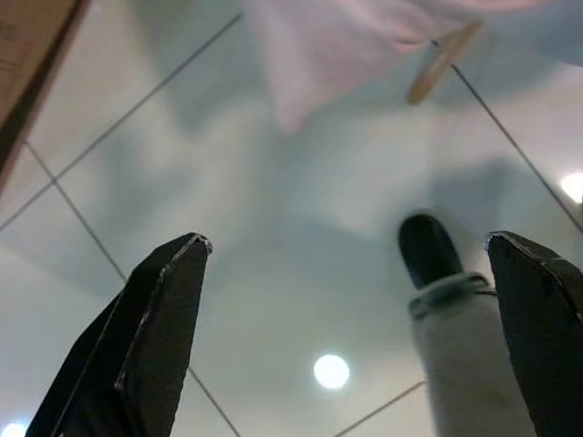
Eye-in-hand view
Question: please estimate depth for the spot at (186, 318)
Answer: 9.8 cm

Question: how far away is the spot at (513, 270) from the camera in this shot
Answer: 9.9 cm

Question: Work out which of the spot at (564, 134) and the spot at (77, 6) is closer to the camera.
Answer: the spot at (564, 134)

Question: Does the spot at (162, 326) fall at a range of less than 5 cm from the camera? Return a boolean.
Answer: false

